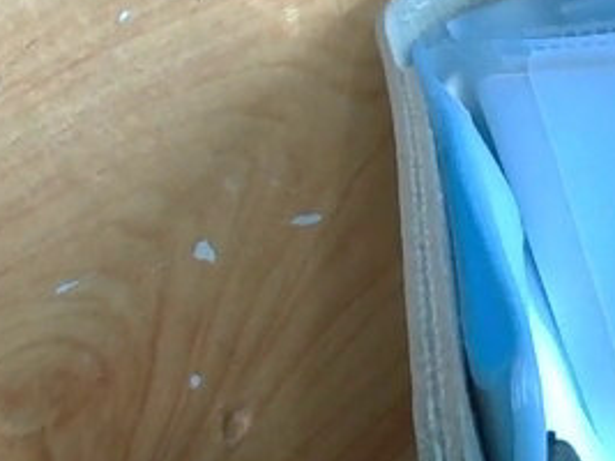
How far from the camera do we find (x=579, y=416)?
5.16 inches

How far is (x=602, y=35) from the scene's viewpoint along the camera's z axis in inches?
4.67

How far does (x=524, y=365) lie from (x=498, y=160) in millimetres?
30

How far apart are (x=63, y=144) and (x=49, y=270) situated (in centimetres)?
1.4

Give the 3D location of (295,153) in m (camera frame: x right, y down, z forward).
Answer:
(-0.001, -0.010, 0.132)

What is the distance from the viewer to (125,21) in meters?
0.121

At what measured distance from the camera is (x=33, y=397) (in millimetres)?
119

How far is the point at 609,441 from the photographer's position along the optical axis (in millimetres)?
133

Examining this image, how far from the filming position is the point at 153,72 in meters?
0.123

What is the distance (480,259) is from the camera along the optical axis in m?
0.111

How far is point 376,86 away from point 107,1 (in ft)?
0.116

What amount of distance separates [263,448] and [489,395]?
0.040m

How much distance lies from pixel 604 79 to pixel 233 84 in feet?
0.146

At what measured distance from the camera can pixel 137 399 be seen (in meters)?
0.125

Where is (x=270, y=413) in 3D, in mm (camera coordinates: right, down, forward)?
(-5, 24, 133)

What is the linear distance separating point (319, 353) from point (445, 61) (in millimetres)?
42

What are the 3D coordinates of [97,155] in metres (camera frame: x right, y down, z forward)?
(-0.023, -0.008, 0.120)

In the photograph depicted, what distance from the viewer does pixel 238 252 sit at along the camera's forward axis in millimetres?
129
